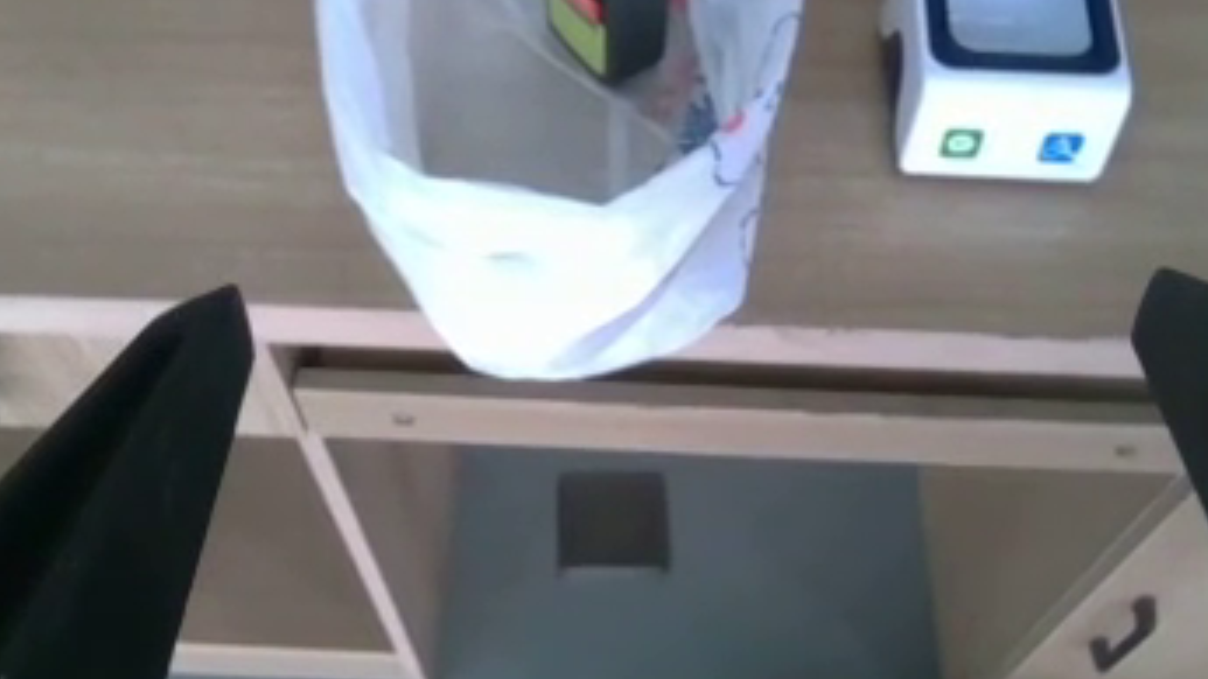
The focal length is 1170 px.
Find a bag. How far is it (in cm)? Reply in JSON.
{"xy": [625, 201], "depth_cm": 41.3}
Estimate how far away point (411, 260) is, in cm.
44.9
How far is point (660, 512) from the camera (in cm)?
124.4
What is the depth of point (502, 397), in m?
0.608
